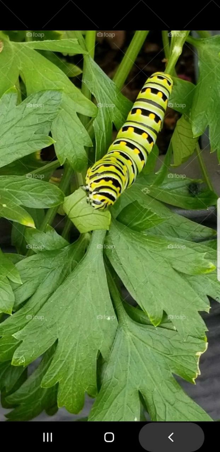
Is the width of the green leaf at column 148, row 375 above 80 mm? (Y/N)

N

